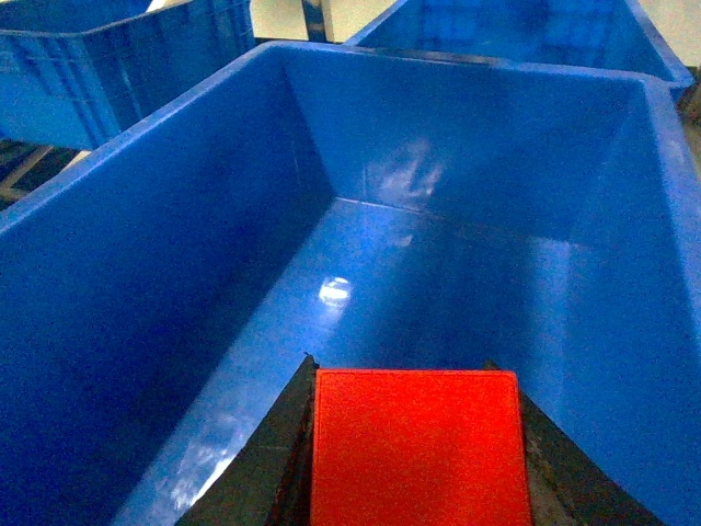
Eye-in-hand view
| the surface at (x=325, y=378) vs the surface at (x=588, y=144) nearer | the surface at (x=325, y=378) |
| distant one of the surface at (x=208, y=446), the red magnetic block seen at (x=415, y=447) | the surface at (x=208, y=446) |
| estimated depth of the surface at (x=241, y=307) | 407 millimeters |
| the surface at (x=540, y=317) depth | 387 millimeters |
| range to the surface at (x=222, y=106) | 364 millimeters |
